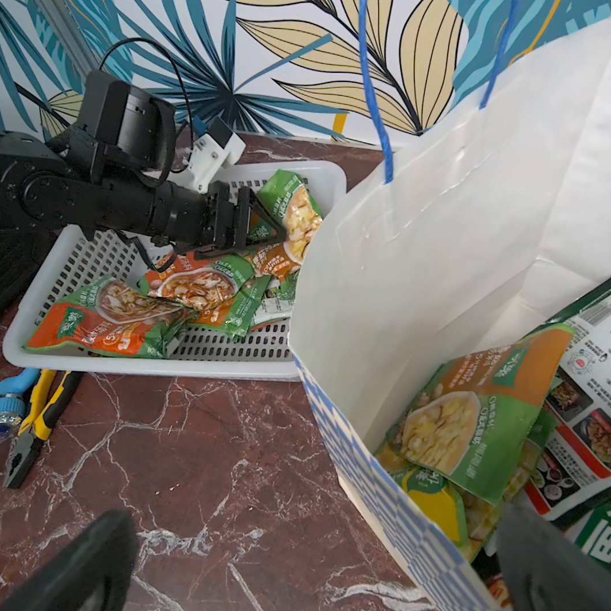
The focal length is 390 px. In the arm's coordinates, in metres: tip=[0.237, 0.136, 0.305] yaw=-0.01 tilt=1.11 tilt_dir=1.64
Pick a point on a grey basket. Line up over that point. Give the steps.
Grey basket: pixel (160, 364)
Spot straight below the gripper: (369, 590)
Gap right in the image: about -0.176 m
Gap up in the image: about 0.155 m
Image right, in the arm's axes = (cos(yaw), sin(yaw)) = (cos(-0.01), sin(-0.01)) = (1.000, -0.010)
Image up, in the arm's axes = (-sin(yaw), cos(yaw)) = (0.010, 1.000)
Move = gap right * image right + gap up * image up = -0.176 * (1.000, -0.010) + 0.155 * (0.010, 1.000) = (-0.174, 0.157) m
Target = tip + move = (0.237, 0.136) + (-0.174, 0.157) = (0.063, 0.293) m
Distance to move = sqrt((-0.174)^2 + 0.157^2) = 0.234 m
Lined up before moving (within 0.02 m)? 0.234 >= 0.02, so no
